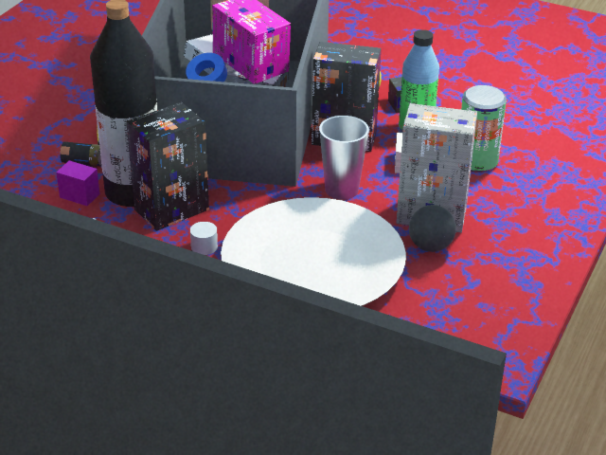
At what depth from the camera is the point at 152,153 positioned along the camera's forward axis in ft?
5.551

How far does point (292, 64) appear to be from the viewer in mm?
2151

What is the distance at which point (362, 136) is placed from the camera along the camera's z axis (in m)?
1.817

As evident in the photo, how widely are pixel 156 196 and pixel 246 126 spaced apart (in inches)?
7.06

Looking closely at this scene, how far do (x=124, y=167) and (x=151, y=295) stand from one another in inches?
17.36

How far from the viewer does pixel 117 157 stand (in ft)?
5.801

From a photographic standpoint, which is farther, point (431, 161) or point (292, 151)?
point (292, 151)

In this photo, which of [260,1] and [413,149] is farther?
[260,1]

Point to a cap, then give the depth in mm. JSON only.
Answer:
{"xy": [204, 238], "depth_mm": 1712}

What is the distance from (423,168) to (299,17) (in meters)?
0.507

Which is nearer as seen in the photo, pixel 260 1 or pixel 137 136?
pixel 137 136

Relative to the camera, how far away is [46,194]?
184.2 cm

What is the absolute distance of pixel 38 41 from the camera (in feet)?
7.268

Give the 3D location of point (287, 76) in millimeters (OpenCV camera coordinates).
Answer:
(-26, -248, 2006)

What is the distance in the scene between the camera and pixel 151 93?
5.684 ft

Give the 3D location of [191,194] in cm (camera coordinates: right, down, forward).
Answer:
(-16.2, -4.8, 177.7)

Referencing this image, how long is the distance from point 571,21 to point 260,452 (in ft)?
3.962

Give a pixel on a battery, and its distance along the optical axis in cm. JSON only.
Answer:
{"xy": [80, 154], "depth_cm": 188.3}

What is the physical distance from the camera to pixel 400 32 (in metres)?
2.255
